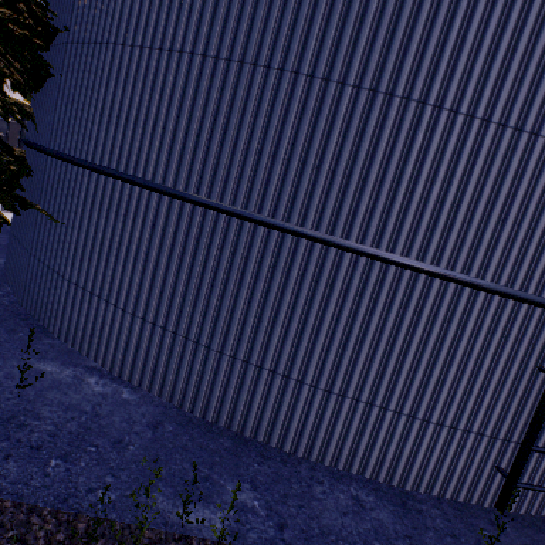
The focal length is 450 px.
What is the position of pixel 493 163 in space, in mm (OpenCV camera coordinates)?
(2476, -1204, 5126)

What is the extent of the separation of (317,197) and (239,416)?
9.90 feet

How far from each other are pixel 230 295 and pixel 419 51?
3548mm

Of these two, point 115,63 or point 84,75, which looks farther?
point 84,75

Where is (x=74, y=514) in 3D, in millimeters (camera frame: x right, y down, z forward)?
(-1710, 2098, 3846)

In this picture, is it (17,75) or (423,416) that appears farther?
(17,75)

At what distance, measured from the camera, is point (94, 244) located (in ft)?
22.6

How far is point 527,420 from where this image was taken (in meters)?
5.64

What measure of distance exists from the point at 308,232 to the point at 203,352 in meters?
2.14

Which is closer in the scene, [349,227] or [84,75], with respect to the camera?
[349,227]

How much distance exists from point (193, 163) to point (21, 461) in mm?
3895

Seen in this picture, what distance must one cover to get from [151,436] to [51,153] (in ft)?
16.6

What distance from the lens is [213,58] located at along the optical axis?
582cm

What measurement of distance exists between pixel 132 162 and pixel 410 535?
5.86 m

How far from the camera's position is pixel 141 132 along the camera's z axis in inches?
251

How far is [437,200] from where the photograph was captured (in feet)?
17.2

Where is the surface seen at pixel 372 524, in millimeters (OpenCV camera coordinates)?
(1103, 2786, 4851)

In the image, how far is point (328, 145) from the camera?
17.7 feet

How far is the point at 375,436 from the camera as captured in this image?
567cm

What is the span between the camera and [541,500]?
5938 millimetres

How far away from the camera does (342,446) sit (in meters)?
5.73

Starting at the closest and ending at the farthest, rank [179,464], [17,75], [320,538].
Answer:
[320,538] → [179,464] → [17,75]

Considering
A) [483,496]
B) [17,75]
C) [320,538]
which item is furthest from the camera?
[17,75]
